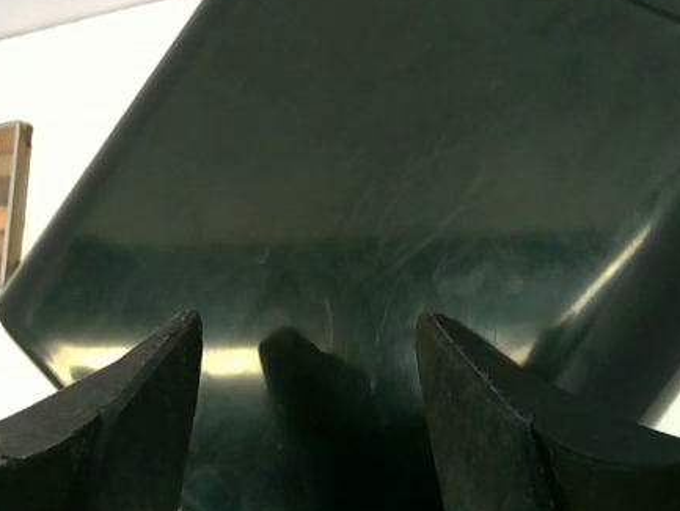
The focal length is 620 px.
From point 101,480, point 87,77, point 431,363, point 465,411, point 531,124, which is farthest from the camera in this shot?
point 87,77

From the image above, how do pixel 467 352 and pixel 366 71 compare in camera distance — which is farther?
pixel 366 71

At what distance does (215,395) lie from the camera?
173 millimetres

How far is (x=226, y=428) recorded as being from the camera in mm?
170

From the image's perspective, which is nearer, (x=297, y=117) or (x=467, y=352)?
(x=467, y=352)

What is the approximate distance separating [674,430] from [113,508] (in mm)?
287

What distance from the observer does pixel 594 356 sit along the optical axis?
0.487 feet

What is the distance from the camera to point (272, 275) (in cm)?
17.4

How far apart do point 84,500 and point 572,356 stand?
0.11 metres

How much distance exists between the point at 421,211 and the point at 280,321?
0.160ft

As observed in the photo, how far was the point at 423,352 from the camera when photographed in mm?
146

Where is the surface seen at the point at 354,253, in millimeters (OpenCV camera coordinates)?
(4, -1, 167)

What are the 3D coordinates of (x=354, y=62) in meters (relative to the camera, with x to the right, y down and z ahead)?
(0.004, -0.056, 0.176)

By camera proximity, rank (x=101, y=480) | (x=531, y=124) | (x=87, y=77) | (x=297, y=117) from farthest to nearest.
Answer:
(x=87, y=77) > (x=297, y=117) > (x=531, y=124) > (x=101, y=480)

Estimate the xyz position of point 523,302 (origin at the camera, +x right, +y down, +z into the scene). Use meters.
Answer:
(0.044, 0.011, 0.152)

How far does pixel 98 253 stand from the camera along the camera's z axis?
195 mm

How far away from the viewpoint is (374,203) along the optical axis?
0.17 meters

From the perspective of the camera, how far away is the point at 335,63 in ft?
0.58

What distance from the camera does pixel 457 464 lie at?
113 millimetres

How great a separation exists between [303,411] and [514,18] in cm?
11.8

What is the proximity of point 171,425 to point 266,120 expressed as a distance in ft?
0.33

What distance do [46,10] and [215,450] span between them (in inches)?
16.36
